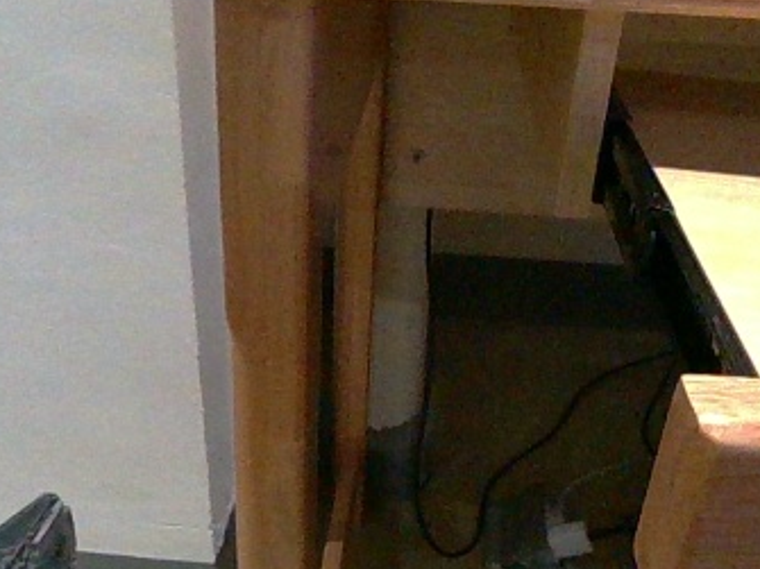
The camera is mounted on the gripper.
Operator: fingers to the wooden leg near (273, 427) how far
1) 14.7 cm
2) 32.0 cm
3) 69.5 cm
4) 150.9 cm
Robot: 2)
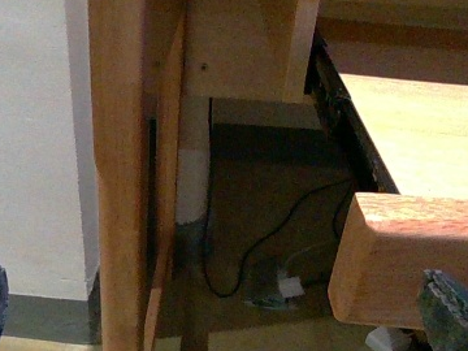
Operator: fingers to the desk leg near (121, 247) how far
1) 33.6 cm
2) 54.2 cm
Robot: 1)
